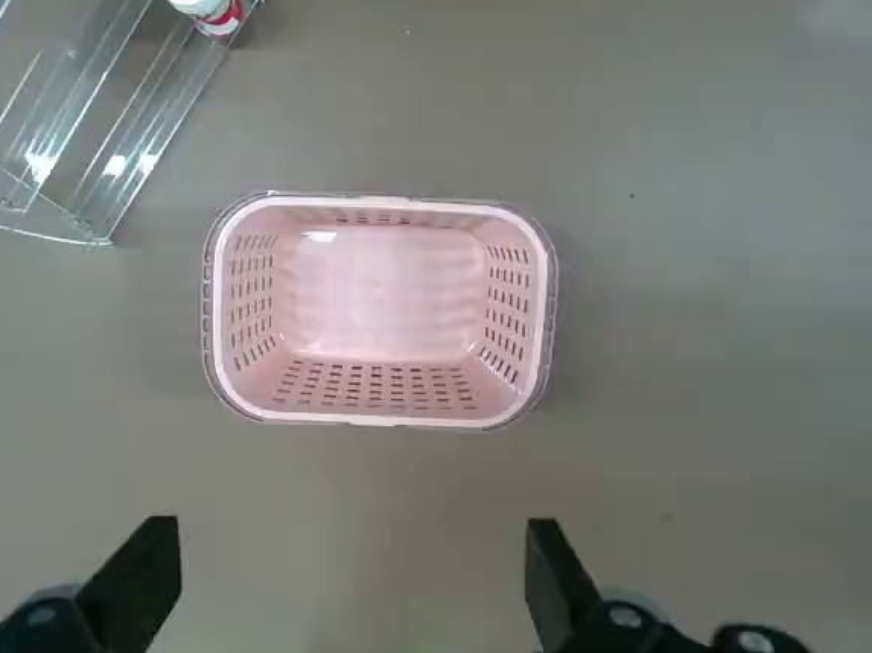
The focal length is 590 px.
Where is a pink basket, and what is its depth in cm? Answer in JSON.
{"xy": [365, 311], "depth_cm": 67.4}
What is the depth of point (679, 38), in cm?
63.0
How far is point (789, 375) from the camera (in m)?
0.699
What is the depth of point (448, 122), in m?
0.643
